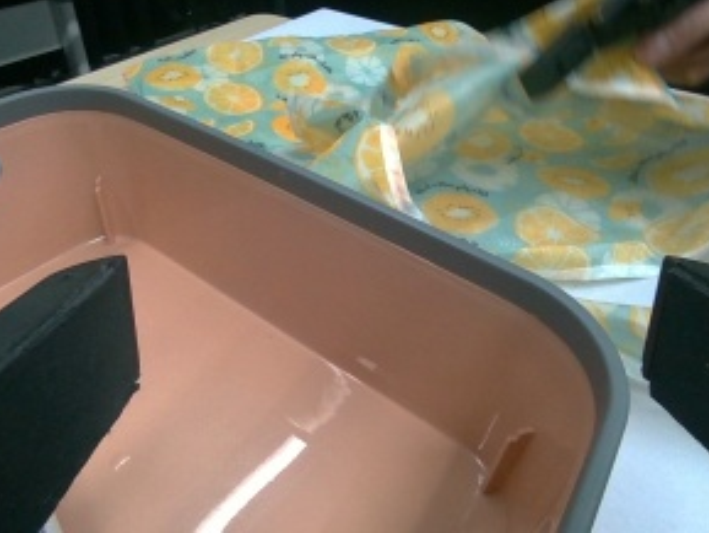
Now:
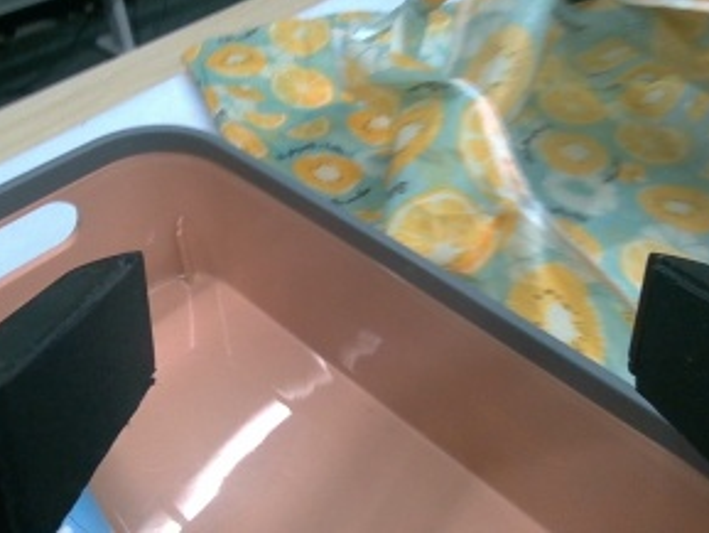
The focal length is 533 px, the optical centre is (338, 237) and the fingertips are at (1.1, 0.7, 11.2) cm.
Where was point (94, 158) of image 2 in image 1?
[19, 108]
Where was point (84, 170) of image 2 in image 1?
[8, 119]
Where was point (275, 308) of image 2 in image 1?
[201, 267]
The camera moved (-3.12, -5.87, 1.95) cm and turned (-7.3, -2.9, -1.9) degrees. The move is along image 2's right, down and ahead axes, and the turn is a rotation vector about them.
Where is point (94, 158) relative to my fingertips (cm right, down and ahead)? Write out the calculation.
Match in image 1: (19, 108)
Lens distortion: small
Corrected for the turn = (19, 108) rotated by (7.3, 2.9, 1.9) degrees = (48, 28)
Parallax in y = 28 - 158 = -130 px
Pixels from centre = 28 - 237 = -209 px
Depth = (focal length * move down - pixels from centre * move ahead) / parallax = (533 * (-5.87) - (-209) * 1.95) / (-130) = (-3128.71 - (-407.55)) / (-130) = -2721.16 / (-130) = 20.9 cm
Right of the camera = (x - centre x) * depth / focal length = (94 - 338) * 20.9 / 533 = -9.6 cm
Down from the camera = (y - centre y) * depth / focal length = (158 - 237) * 20.9 / 533 = -3.1 cm
From the fingertips = (right, down, depth) - fingertips = (-9.6, -3.1, 20.9) - (1.1, 0.7, 11.2) = (-10.7, -3.8, 9.7) cm
Is that point where the fingertips would close? no
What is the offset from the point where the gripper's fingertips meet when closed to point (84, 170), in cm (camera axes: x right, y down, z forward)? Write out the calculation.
Match in image 1: (8, 119)
Lens distortion: small
Corrected for the turn = (8, 119) rotated by (7.3, 2.9, 1.9) degrees = (38, 39)
Parallax in y = 39 - 170 = -131 px
Pixels from centre = 39 - 237 = -198 px
Depth = (focal length * move down - pixels from centre * move ahead) / parallax = (533 * (-5.87) - (-198) * 1.95) / (-131) = (-3128.71 - (-386.1)) / (-131) = -2742.61 / (-131) = 20.9 cm
Right of the camera = (x - centre x) * depth / focal length = (84 - 338) * 20.9 / 533 = -10.0 cm
Down from the camera = (y - centre y) * depth / focal length = (170 - 237) * 20.9 / 533 = -2.6 cm
From the fingertips = (right, down, depth) - fingertips = (-10.0, -2.6, 20.9) - (1.1, 0.7, 11.2) = (-11.1, -3.3, 9.7) cm
Is that point where the fingertips would close? no
